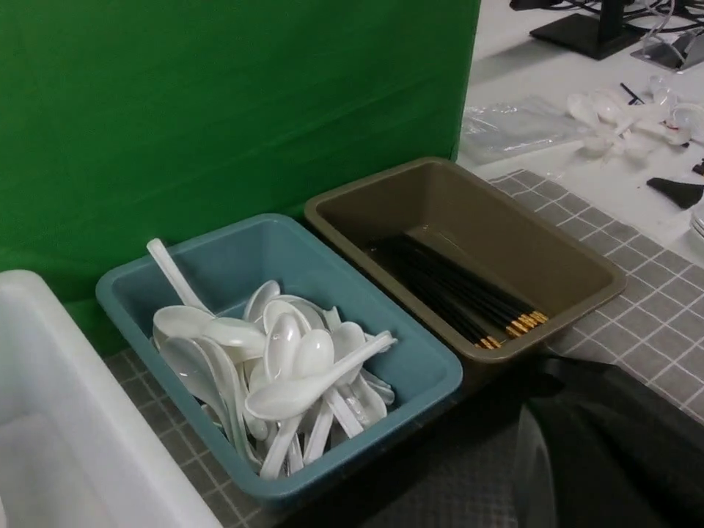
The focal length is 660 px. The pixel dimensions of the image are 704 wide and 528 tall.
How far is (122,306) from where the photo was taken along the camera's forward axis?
630 mm

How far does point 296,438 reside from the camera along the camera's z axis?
21.61 inches

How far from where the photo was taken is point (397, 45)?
723 millimetres

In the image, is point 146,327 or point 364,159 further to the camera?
point 364,159

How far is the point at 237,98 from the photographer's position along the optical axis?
622 mm

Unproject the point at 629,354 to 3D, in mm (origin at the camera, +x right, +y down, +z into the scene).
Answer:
(305, 100, 747)

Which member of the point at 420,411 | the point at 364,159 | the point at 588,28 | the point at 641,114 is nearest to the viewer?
the point at 420,411

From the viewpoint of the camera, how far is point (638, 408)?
655mm

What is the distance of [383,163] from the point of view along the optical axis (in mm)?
821

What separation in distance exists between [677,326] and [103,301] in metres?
0.635

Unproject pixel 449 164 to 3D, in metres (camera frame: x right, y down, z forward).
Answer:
(0.122, -0.125, 0.842)

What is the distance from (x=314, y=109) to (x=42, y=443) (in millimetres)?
416

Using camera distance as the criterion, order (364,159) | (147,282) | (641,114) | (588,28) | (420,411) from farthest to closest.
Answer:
(588,28) > (641,114) > (364,159) > (147,282) > (420,411)

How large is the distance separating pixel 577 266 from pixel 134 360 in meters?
0.484

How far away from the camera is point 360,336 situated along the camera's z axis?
634 mm

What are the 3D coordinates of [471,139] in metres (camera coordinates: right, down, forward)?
(0.194, -0.203, 1.098)

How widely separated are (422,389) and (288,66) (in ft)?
1.098

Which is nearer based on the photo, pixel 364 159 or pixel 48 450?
pixel 48 450

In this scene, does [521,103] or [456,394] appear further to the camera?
[521,103]

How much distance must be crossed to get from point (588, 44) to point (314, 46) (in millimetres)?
954

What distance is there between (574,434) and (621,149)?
43.01 inches

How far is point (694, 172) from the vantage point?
105.9 centimetres

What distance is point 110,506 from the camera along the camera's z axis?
52.1 centimetres
